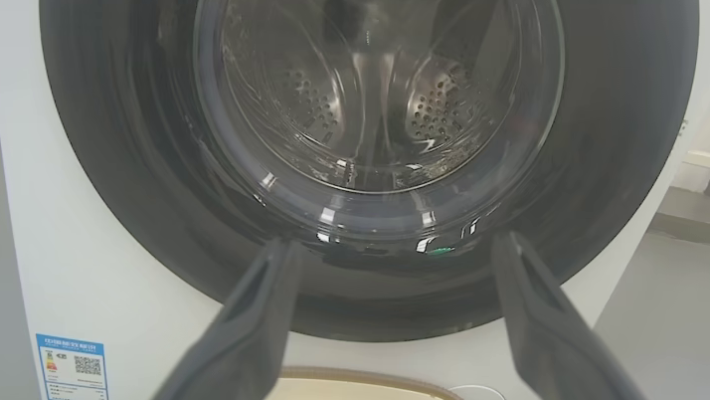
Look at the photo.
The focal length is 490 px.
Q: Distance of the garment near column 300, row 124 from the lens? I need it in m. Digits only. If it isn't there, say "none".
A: none
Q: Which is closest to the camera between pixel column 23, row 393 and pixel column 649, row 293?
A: pixel column 23, row 393
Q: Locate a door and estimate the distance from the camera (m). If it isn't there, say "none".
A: column 619, row 63, 0.35 meters
